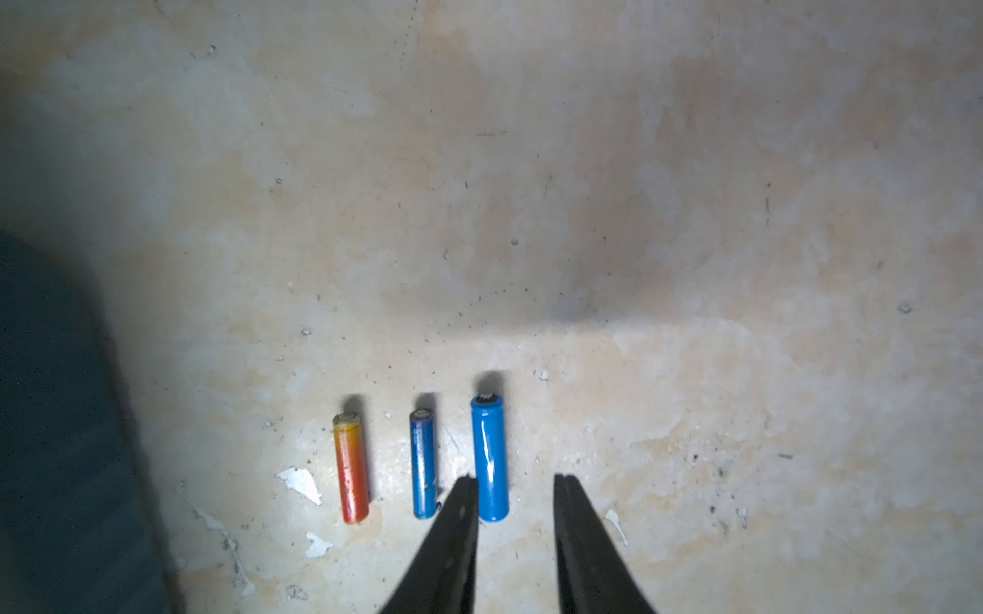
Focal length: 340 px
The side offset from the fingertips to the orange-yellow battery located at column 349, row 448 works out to 6.1 cm left.
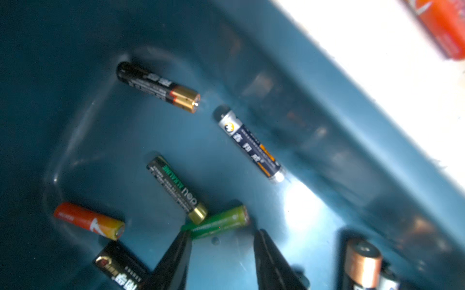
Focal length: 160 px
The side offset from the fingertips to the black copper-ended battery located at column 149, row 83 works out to 4.1 cm left.
